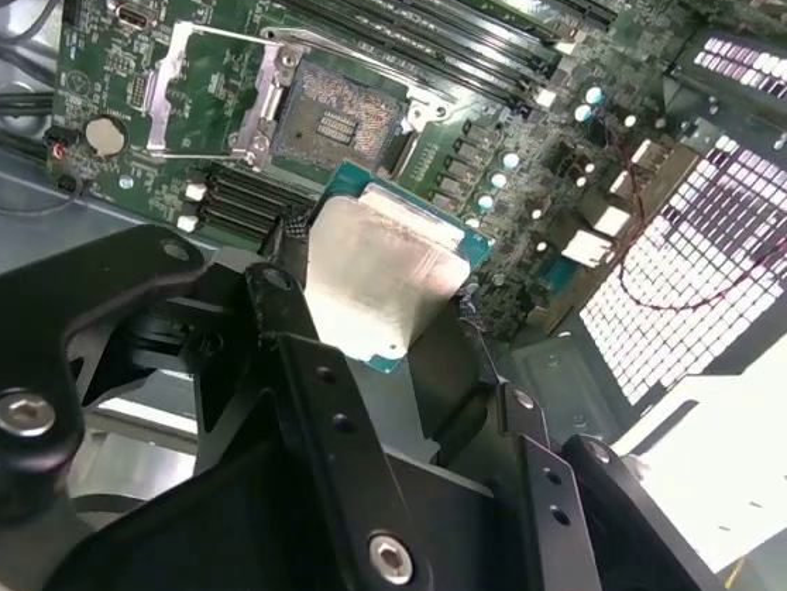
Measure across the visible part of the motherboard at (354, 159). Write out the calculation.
Real span ≈ 32.7 cm
Edges: (51, 159), (665, 159)
Apparent span = 665 - 51 = 614 px
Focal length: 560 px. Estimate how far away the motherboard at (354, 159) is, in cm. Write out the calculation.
Depth = focal length × real span / apparent span = 560 × 32.7 / 614 = 29.8 cm
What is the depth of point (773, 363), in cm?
19.9
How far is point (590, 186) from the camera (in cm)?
31.0
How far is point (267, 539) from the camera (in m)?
0.07
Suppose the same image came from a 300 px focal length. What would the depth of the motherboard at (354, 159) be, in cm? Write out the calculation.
Depth = focal length × real span / apparent span = 300 × 32.7 / 614 = 16.0 cm
